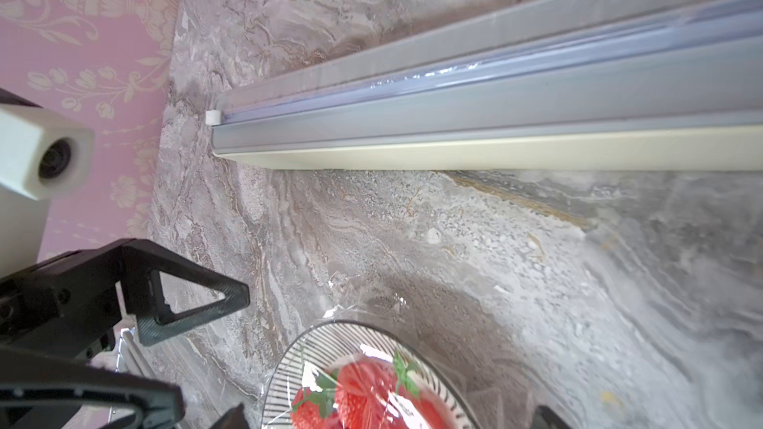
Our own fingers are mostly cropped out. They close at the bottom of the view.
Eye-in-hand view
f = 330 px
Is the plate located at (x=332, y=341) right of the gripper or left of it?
Left.

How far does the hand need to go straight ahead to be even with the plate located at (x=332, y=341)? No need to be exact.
10 cm.

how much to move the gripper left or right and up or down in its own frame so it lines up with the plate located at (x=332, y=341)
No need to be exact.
Left by 3 cm; down by 6 cm.

